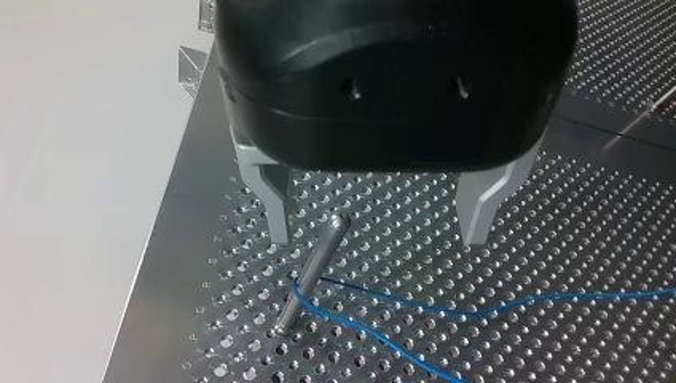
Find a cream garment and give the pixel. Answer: No cream garment in view, so I can't say.
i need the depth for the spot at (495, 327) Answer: Approximately 419 mm.
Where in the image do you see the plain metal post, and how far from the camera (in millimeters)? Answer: (314, 267), 270 mm
